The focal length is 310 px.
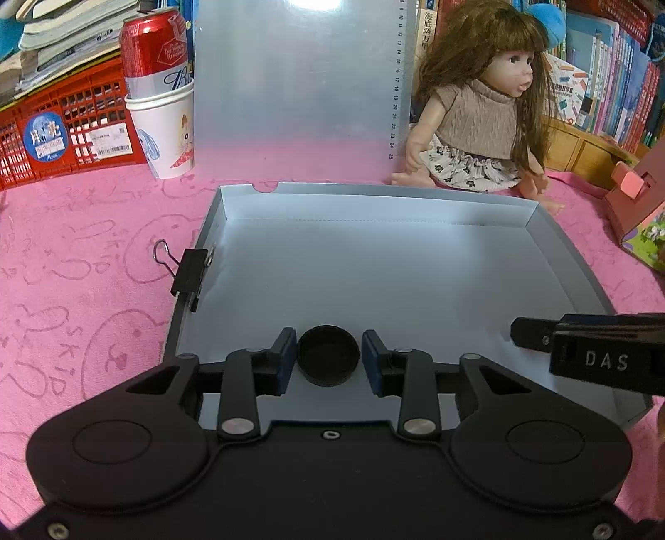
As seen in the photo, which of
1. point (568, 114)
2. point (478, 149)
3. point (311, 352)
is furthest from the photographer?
point (568, 114)

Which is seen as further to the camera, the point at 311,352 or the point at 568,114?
the point at 568,114

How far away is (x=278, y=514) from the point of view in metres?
0.037

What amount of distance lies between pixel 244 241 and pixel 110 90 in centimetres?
27.1

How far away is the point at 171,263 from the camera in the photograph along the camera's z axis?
8.35 inches

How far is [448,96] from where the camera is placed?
10.97 inches

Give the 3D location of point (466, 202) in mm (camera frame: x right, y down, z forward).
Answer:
(120, -53, 252)

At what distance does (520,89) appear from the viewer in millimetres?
238

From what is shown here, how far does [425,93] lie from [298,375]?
0.997ft

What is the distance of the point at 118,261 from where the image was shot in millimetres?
208

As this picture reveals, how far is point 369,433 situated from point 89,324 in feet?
0.680

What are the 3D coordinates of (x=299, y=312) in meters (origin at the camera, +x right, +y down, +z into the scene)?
(-0.019, 0.031, 0.188)

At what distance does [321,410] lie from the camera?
0.148 meters

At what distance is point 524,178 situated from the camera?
29.9 centimetres

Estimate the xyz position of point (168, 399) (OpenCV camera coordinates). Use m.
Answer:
(-0.040, 0.034, 0.064)

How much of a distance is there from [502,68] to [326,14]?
0.597 ft

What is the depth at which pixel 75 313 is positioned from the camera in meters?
0.169

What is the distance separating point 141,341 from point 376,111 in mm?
287

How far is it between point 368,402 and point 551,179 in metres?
0.452

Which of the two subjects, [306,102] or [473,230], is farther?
[306,102]

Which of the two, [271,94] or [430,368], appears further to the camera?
[271,94]

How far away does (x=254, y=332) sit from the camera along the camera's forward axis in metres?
0.175

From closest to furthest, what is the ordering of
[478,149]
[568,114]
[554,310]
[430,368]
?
1. [430,368]
2. [554,310]
3. [478,149]
4. [568,114]
